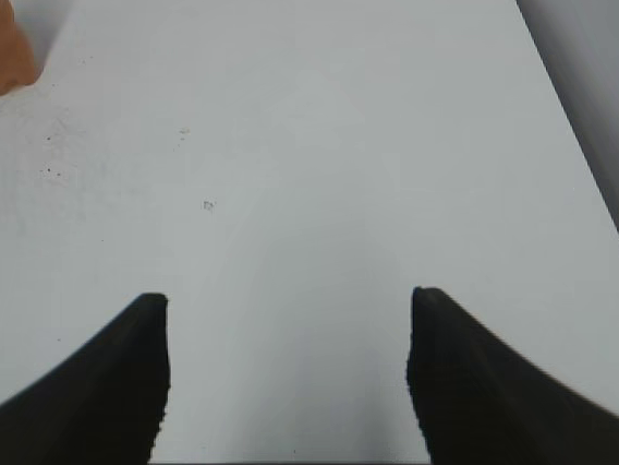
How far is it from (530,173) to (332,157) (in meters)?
0.163

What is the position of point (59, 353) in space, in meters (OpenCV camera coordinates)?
(-0.156, 0.075, 0.335)

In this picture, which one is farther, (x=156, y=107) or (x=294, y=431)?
(x=156, y=107)

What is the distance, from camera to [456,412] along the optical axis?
96mm

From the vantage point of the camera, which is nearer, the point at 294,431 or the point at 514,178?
the point at 294,431

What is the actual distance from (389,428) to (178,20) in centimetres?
43.6

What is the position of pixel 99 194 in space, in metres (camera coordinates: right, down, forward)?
(-0.161, -0.029, 0.408)

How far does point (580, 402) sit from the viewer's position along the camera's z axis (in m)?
0.078

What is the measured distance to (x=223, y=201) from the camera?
41.2 cm

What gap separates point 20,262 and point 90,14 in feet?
0.959

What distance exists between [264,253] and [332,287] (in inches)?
2.19

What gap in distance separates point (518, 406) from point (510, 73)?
0.506 metres

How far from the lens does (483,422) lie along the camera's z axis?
0.274 ft

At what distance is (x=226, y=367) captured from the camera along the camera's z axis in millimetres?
338

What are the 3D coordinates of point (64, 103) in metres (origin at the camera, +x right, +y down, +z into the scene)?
(-0.213, -0.113, 0.462)

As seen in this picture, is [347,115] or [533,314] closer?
[533,314]

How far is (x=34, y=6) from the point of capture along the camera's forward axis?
53.8 centimetres

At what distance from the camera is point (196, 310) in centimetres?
35.8

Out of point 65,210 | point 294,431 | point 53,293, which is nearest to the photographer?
point 294,431

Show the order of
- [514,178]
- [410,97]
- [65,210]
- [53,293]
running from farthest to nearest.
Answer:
[410,97], [514,178], [65,210], [53,293]

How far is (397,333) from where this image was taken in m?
0.359

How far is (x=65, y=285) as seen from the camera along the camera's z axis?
362 millimetres

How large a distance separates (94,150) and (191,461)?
0.258 m
